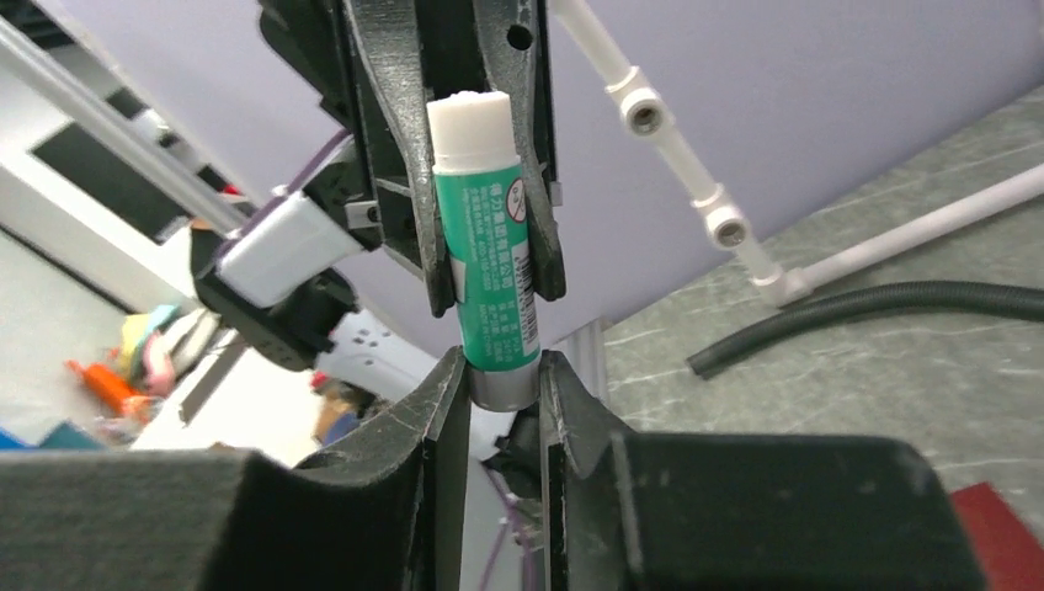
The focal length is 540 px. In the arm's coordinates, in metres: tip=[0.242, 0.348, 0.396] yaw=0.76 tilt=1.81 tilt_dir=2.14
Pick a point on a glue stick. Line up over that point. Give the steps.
Glue stick: at (477, 169)
Going straight down, the gripper lands: below the picture
Error right in the picture ~ 0.031 m
Error up in the picture ~ -0.011 m, after correcting for the viewing angle (in raw pixels, the point is above the landing spot)
Picture right, in the arm's axes = (cos(yaw), sin(yaw)) = (cos(0.76), sin(0.76)) = (0.725, 0.689)
Picture up, in the arm's axes = (-sin(yaw), cos(yaw)) = (-0.689, 0.725)
Move = error right * picture right + error up * picture up = 0.031 * (0.725, 0.689) + (-0.011) * (-0.689, 0.725) = (0.030, 0.013) m
Target = tip + move = (0.242, 0.348) + (0.030, 0.013) = (0.272, 0.361) m
Length of the move = sqrt(0.030**2 + 0.013**2) = 0.033 m
Lined up to begin with (within 0.02 m)? 0.033 >= 0.02, so no
